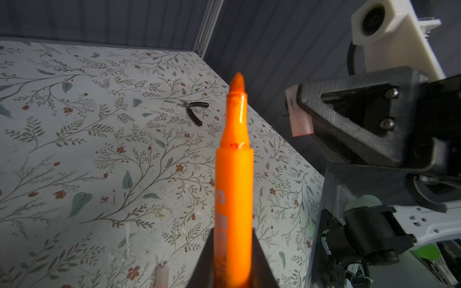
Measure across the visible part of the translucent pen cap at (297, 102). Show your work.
True size ≈ 3.6 cm
Endpoints: (294, 85), (303, 135)
Apparent size = √((303 - 294)² + (135 - 85)²) = 51 px
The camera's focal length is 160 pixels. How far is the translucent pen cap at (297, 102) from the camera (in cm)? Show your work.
Distance from the camera = focal length × true size / apparent size = 160 × 3.6 / 51 = 11.3 cm
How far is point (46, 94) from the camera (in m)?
0.29
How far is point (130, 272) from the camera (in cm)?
20.2
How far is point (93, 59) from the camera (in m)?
0.39
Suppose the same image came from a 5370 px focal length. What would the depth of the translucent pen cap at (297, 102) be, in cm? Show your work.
Distance from the camera = focal length × true size / apparent size = 5370 × 3.6 / 51 = 379.1 cm
